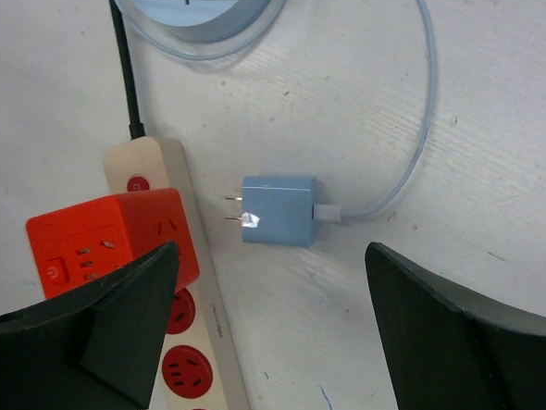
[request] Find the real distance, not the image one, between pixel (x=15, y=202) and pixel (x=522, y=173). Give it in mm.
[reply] 365 millimeters
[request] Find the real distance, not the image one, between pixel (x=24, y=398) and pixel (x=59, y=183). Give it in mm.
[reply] 260 millimeters
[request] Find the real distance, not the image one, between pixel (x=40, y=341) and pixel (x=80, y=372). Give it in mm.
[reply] 17 millimeters
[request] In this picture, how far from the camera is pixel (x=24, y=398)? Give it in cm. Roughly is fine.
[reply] 6 centimeters
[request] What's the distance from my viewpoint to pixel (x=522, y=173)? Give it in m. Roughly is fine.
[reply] 0.20 meters
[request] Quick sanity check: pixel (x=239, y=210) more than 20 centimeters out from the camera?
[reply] Yes
